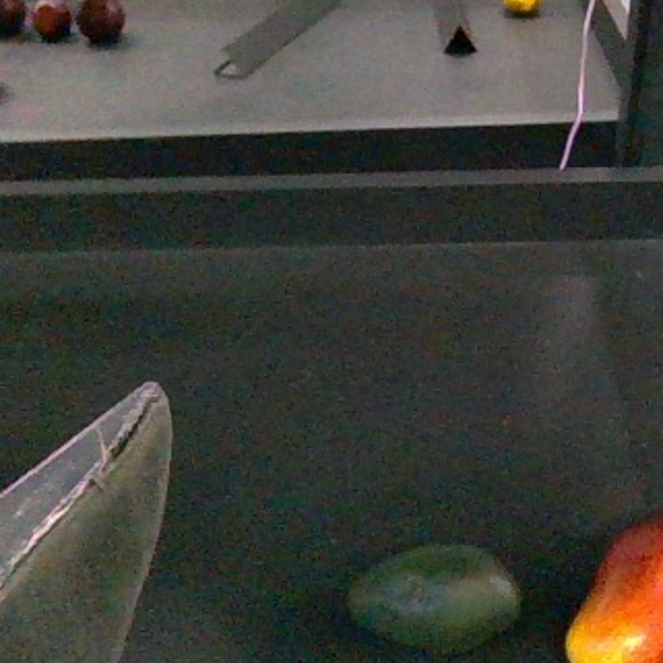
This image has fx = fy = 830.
Prompt: How far must the end effector move forward until its tips are level with the green oval fruit, in millimeters? Just the number.
Response: 224

Prompt: Do we move right or left to line up with the green oval fruit?
Response: left

